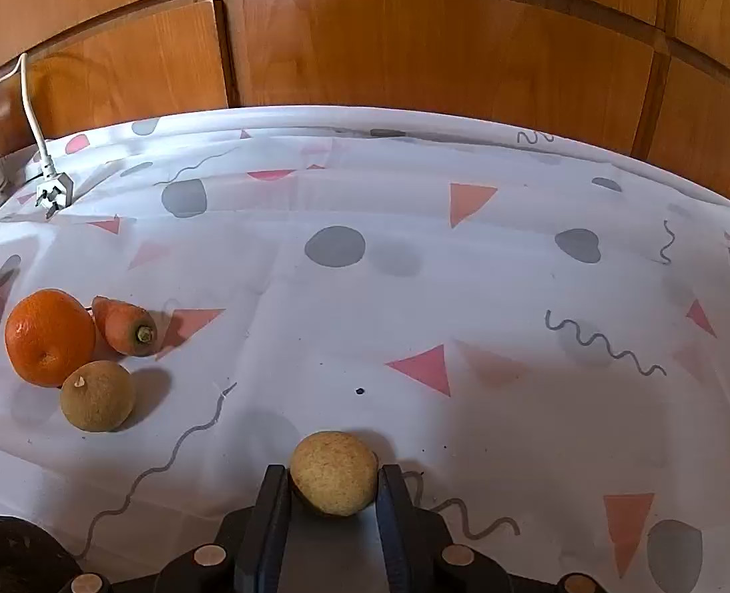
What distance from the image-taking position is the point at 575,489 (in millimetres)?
113

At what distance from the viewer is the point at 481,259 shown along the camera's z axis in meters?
0.207

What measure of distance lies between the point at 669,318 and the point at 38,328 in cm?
29.8

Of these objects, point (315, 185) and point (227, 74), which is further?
point (227, 74)

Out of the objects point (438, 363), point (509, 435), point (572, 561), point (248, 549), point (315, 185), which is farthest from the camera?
point (315, 185)

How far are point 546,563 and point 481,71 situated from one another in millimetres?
348

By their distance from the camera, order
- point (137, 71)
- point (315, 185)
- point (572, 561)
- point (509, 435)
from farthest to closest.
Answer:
point (137, 71), point (315, 185), point (509, 435), point (572, 561)

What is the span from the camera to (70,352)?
0.419 feet

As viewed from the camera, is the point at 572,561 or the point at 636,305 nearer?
the point at 572,561

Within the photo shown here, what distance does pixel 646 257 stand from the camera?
0.212m

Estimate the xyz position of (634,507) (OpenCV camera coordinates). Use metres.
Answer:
(0.096, 0.067, 0.106)

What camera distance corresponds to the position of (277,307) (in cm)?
17.6

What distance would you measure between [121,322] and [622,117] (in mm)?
411

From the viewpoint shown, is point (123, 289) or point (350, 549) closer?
point (350, 549)

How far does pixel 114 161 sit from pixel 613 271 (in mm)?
420

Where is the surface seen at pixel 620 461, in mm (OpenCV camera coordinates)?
(96, 55, 121)

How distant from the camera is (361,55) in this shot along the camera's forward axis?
312 millimetres

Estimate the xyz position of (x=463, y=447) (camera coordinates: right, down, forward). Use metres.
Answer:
(0.033, 0.049, 0.127)

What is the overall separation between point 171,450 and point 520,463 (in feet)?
0.387

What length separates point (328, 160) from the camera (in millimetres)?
289

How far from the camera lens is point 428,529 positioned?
0.273 feet

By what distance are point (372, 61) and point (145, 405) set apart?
31.6 centimetres

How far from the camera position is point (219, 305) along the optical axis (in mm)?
176
